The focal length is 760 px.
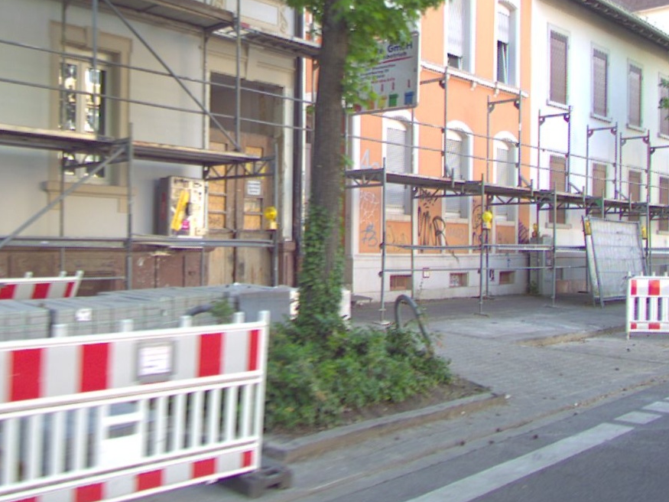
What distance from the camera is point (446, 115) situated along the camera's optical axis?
17.6 metres

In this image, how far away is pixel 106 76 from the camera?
10.8 metres

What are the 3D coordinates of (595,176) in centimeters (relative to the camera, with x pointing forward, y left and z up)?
(2390, -724, 208)

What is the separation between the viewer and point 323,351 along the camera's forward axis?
6851mm

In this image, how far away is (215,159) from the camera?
1136 cm

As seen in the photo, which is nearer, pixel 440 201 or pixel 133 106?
pixel 133 106

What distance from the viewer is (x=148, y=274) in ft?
36.4

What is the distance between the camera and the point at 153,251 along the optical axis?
36.6ft

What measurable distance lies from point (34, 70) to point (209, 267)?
4409 millimetres

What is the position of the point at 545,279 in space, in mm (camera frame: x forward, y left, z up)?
(20513, -5080, -670)

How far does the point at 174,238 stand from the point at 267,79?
484 centimetres

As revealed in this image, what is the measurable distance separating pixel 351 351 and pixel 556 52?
17142 mm

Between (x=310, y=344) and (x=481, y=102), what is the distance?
13154mm

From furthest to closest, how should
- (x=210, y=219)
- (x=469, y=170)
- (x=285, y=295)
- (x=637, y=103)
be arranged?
(x=637, y=103)
(x=469, y=170)
(x=210, y=219)
(x=285, y=295)

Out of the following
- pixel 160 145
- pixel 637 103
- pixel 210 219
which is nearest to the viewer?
pixel 160 145

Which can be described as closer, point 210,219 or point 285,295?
point 285,295

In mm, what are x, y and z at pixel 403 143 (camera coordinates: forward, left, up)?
(16717, -1380, 2193)

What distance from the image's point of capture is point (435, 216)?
17.4 metres

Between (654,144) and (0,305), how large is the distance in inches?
999

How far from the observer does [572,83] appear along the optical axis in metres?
22.8

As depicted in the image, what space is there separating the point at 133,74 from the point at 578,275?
623 inches

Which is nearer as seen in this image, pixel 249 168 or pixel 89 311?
pixel 89 311

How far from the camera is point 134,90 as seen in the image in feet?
35.5
